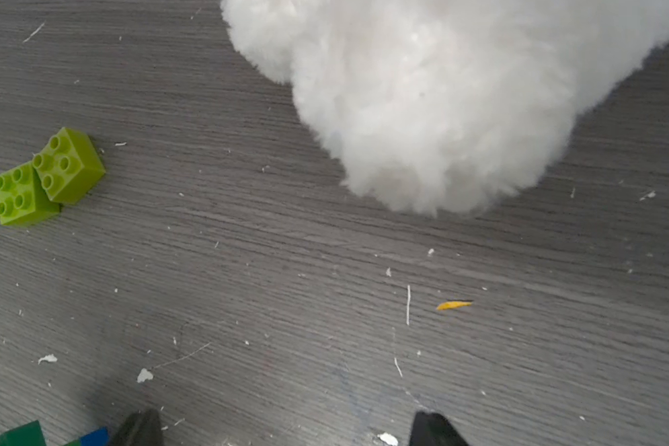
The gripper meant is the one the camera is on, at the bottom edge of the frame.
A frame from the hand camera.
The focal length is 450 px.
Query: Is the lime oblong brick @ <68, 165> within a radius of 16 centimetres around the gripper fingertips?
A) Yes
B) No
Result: B
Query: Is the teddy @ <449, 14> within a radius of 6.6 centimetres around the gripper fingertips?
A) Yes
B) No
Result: B
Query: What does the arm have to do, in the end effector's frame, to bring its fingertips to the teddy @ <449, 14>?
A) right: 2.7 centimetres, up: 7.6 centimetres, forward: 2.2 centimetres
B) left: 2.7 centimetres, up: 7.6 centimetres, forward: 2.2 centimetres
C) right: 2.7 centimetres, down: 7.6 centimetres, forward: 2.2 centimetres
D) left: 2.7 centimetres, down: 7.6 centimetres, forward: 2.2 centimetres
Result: A
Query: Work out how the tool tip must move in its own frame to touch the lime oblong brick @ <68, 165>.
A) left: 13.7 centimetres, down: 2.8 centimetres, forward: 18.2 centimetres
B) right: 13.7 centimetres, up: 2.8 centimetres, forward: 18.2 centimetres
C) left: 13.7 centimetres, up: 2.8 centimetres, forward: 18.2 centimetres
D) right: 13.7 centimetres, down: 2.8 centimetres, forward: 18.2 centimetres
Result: A
